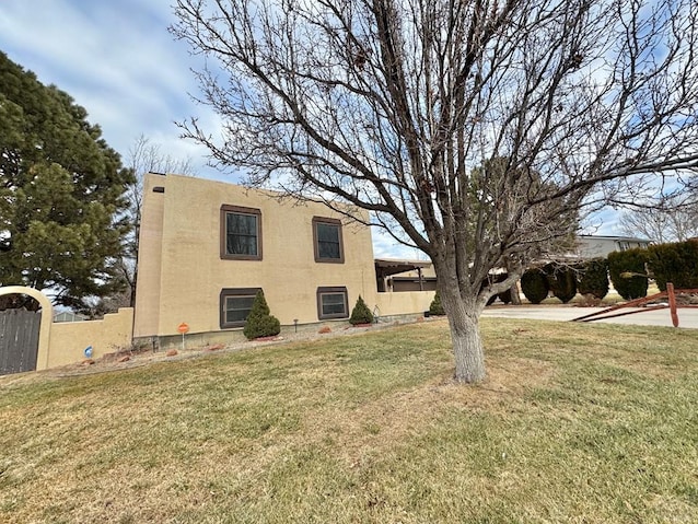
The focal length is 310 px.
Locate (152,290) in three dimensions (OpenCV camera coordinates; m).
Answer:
(-5.92, 0.85, 9.42)

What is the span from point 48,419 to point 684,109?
27.0 ft

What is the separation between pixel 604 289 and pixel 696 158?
15375mm

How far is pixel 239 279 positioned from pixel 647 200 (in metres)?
9.88

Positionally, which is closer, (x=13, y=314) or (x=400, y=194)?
(x=400, y=194)

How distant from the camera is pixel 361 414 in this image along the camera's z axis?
3519 mm

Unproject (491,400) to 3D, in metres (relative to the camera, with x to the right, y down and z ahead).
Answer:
(1.63, 1.58, 3.57)

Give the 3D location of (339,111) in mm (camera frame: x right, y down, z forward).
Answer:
(-132, -2113, 4366)

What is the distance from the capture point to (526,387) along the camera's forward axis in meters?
3.93

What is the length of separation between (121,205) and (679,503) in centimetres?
1658

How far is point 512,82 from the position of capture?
406cm

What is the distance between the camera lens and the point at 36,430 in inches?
145

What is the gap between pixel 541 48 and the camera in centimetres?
376

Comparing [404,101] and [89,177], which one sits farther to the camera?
[89,177]

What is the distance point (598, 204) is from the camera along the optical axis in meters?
3.92

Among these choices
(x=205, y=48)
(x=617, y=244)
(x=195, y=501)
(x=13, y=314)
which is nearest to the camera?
(x=195, y=501)

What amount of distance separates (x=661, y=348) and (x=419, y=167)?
567cm

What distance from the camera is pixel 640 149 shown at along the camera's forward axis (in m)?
3.38

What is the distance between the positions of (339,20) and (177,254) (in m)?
8.10

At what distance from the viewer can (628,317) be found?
31.8 feet

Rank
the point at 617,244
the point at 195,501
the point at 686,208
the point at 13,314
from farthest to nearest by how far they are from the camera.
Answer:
the point at 617,244
the point at 13,314
the point at 686,208
the point at 195,501

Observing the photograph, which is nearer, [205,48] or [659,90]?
[659,90]

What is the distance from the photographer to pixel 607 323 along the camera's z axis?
29.1 feet
